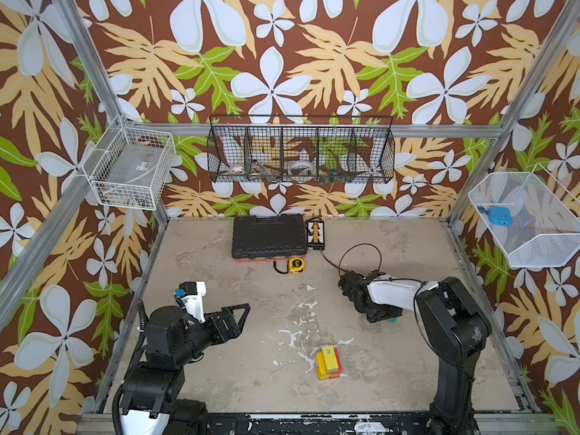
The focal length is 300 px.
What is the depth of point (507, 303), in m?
0.95
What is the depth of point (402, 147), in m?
1.02
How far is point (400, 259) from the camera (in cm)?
110.4
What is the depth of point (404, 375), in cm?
84.9
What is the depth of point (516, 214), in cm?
90.2
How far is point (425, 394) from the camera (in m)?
0.82
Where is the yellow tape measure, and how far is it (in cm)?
(297, 264), 105.7 cm
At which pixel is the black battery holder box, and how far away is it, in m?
(315, 229), 1.168 m
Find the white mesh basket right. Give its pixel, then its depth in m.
(521, 213), 0.883 m
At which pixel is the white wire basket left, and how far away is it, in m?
(133, 165), 0.879 m
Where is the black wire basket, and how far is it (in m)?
(344, 149), 0.982 m
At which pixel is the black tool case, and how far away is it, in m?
(270, 236), 1.133 m
